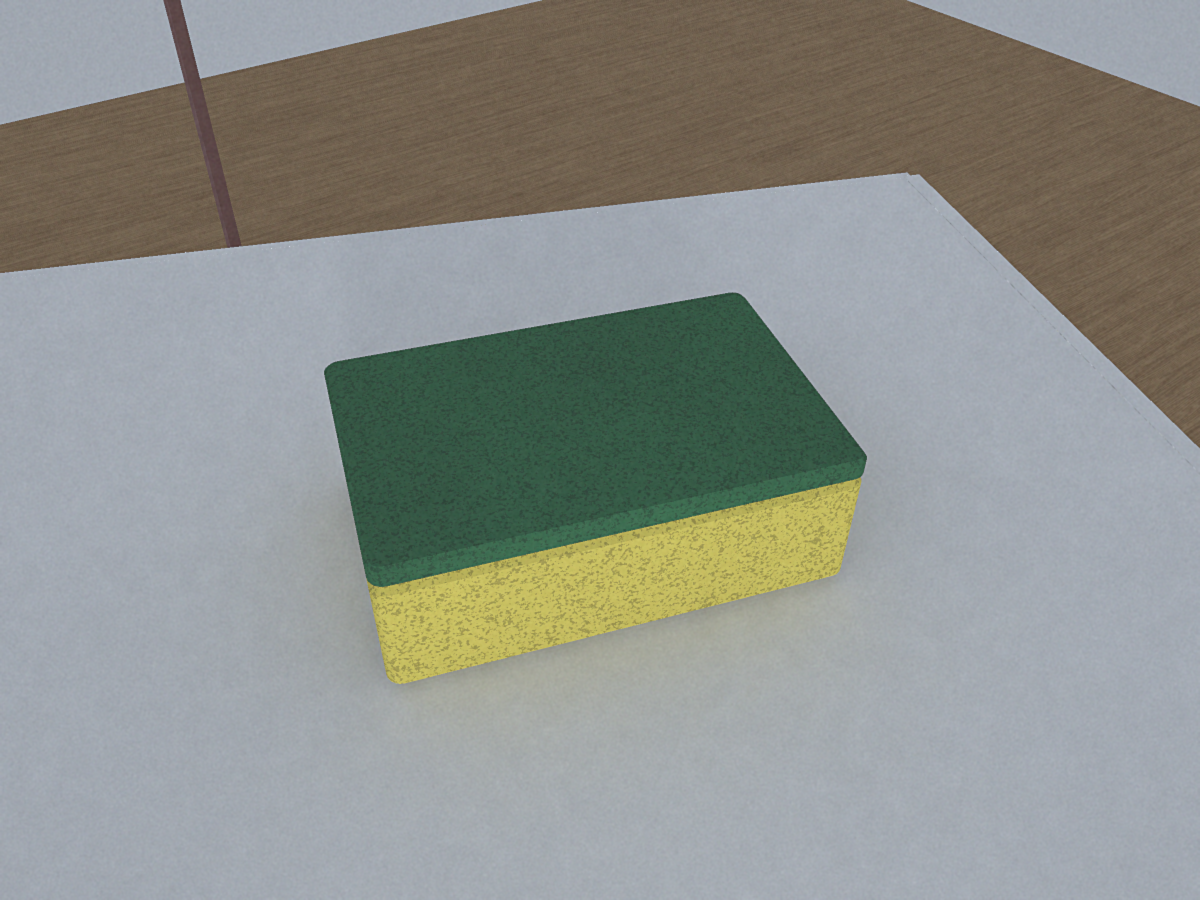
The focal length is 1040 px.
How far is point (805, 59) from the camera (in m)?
4.70
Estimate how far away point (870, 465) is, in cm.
29.1
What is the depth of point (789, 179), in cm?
381.9
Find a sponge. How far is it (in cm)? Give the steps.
Pixel: (585, 479)
Edge pixels: (355, 525), (843, 425)
Size in pixels = sqrt((843 - 355)^2 + (525 - 425)^2) = 498 px
Real size: about 11.3 cm
Depth = focal length * real size / size in pixels = 1040 * 11.3 / 498 = 23.6 cm
